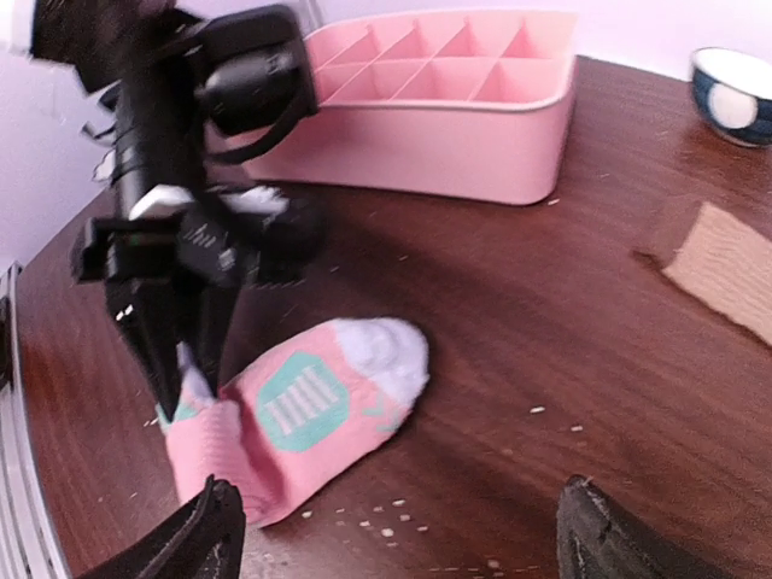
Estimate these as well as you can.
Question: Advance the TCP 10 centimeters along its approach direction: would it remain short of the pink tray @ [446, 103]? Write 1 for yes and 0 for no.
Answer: 1

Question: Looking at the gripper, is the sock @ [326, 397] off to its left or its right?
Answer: left

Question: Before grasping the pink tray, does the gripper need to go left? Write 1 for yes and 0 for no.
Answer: 0

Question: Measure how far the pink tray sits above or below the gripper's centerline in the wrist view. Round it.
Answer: up 10 centimeters

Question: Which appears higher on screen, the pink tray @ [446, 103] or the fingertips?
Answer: the pink tray @ [446, 103]

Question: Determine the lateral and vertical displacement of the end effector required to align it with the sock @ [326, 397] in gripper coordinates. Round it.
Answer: left 3 centimeters; down 4 centimeters

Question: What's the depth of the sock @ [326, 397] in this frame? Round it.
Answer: 19 centimeters

